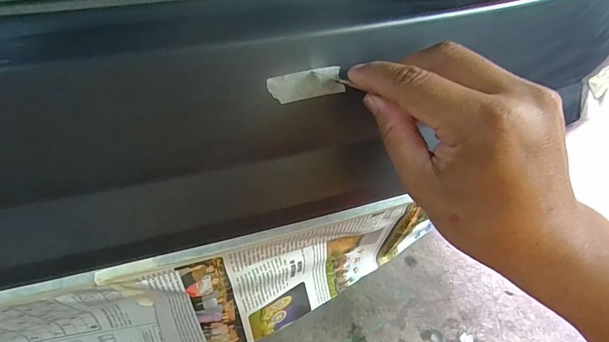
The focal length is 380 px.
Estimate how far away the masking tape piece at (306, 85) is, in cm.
23.1
